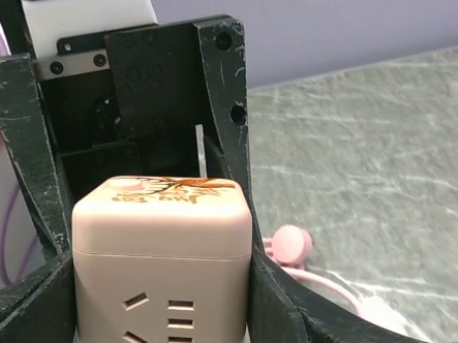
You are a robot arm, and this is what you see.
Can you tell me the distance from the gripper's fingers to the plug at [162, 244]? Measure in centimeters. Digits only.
2.8
